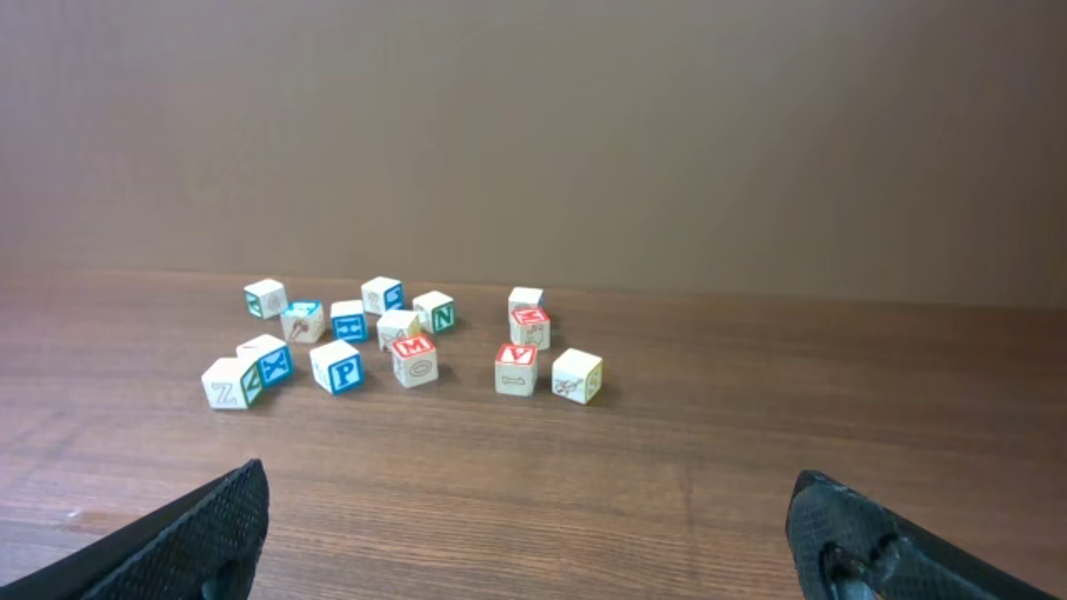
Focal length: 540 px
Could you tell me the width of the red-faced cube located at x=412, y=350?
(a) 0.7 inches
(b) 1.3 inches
(b) 1.3 inches
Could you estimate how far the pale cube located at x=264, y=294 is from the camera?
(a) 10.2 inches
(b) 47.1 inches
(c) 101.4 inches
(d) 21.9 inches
(d) 21.9 inches
